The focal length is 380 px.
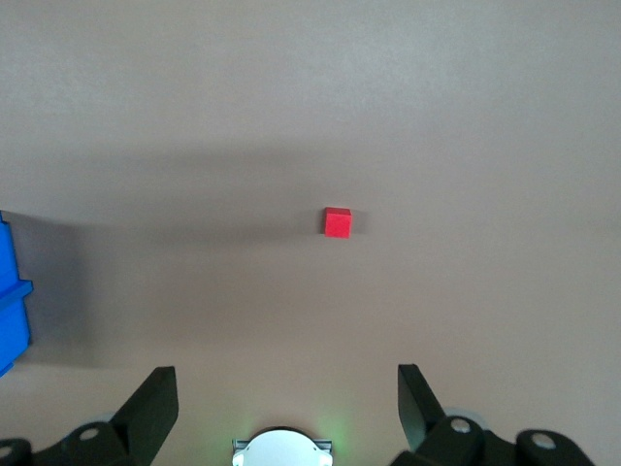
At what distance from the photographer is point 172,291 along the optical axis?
1.977ft

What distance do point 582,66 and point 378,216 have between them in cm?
33.0

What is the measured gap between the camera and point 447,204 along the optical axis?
1.816ft

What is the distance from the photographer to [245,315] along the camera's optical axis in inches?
24.27

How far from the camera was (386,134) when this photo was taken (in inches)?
20.52

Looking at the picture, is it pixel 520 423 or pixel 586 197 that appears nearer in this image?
pixel 586 197

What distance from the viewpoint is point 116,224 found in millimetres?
566

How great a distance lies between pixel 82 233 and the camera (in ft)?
1.873

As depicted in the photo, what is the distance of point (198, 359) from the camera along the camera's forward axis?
0.646 m

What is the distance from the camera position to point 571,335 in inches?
24.69

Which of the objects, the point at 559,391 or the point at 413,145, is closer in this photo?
the point at 413,145

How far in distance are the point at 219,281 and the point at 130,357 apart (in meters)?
0.224

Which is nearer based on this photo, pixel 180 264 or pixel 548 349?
pixel 180 264

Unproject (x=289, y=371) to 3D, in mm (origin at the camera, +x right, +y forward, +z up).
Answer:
(-40, 653, -238)

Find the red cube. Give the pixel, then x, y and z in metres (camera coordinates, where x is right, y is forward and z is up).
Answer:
(336, 222), at (0.033, 0.529, 0.016)

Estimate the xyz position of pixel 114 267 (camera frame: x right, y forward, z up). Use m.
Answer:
(-0.313, 0.589, -0.052)

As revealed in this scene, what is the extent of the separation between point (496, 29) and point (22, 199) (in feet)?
2.306

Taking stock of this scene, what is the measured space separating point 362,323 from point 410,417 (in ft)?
1.638
